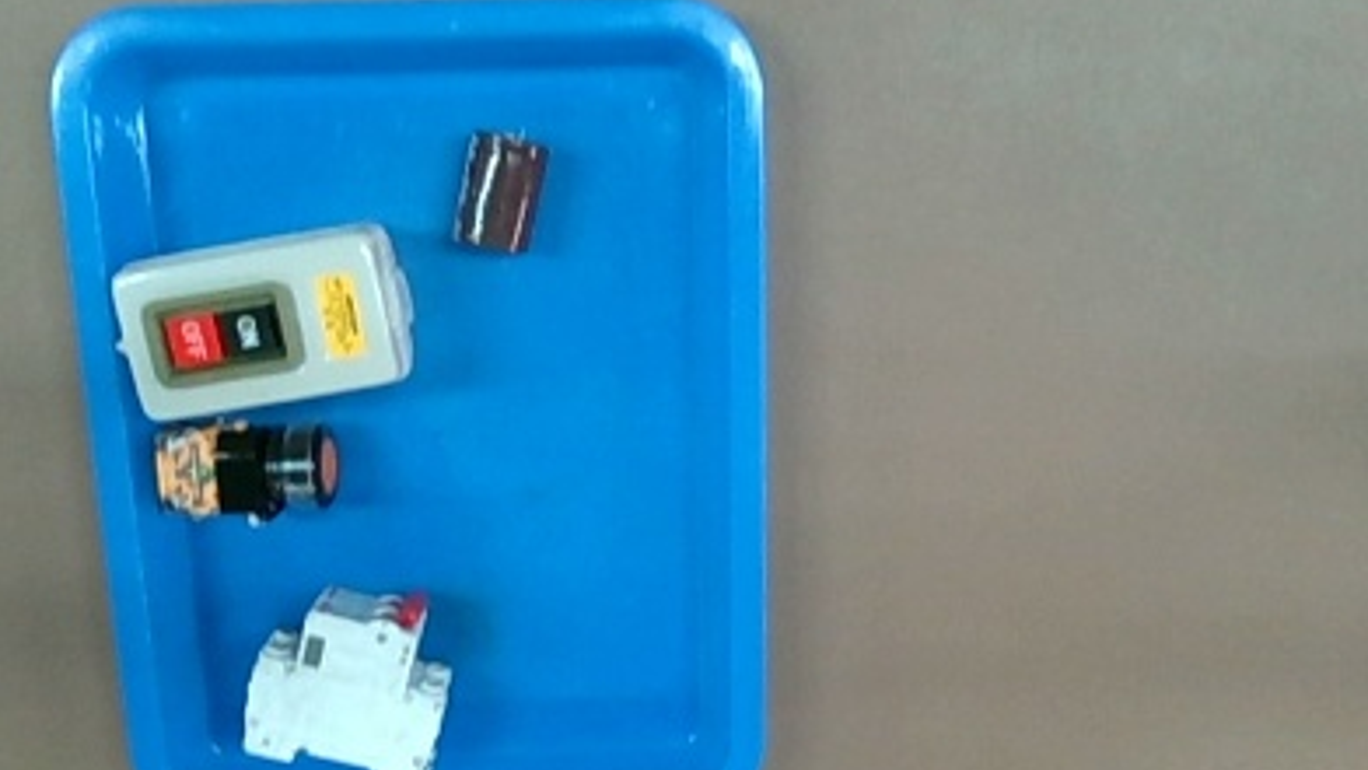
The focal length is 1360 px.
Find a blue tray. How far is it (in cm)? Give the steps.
Location: (561, 477)
Edge pixels: (88, 424), (763, 409)
Size in the image = sqrt((763 - 88)^2 + (424 - 409)^2) = 675 px
Real size ≈ 26.3 cm
Distance from the camera = focal length * real size / size in the image = 1360 * 26.3 / 675 = 53.0 cm
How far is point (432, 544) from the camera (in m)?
0.57
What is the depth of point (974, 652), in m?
0.59
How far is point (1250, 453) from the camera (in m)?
0.57
